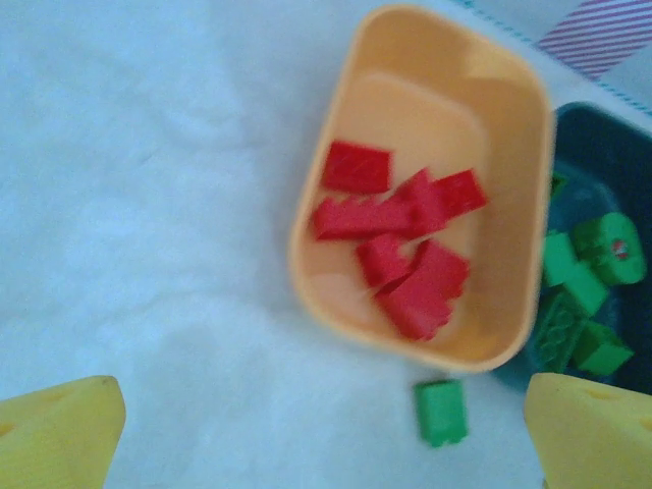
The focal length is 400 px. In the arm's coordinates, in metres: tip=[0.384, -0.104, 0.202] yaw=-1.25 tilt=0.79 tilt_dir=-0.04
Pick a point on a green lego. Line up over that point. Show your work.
Green lego: pixel (440, 411)
Going straight down, the gripper lands at: (229, 371)
Gap right in the picture ≈ 0.146 m
Gap up in the picture ≈ -0.031 m
Picture right, in the arm's axes = (cos(yaw), sin(yaw)) = (cos(-1.25), sin(-1.25)) = (0.315, -0.949)
Picture up, in the arm's axes = (-sin(yaw), cos(yaw)) = (0.949, 0.315)
Move = gap right × picture right + gap up × picture up = 0.146 × (0.315, -0.949) + (-0.031) × (0.949, 0.315) = (0.017, -0.148) m
Target = tip + move = (0.384, -0.104) + (0.017, -0.148) = (0.401, -0.252) m
Distance to move = √(0.017² + (-0.148)²) = 0.149 m
Lined up to begin with (within 0.02 m)? 0.149 ≥ 0.02, so no
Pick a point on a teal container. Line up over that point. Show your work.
Teal container: pixel (600, 144)
Going straight down, the gripper lands at: (229, 371)
Gap right in the picture ≈ 0.308 m
Gap up in the picture ≈ 0.186 m
Picture right, in the arm's axes = (cos(yaw), sin(yaw)) = (cos(-1.25), sin(-1.25)) = (0.315, -0.949)
Picture up, in the arm's axes = (-sin(yaw), cos(yaw)) = (0.949, 0.315)
Move = gap right × picture right + gap up × picture up = 0.308 × (0.315, -0.949) + 0.186 × (0.949, 0.315) = (0.274, -0.234) m
Target = tip + move = (0.384, -0.104) + (0.274, -0.234) = (0.658, -0.338) m
Distance to move = √(0.274² + (-0.234)²) = 0.360 m
Lined up to begin with (within 0.02 m)? 0.360 ≥ 0.02, so no
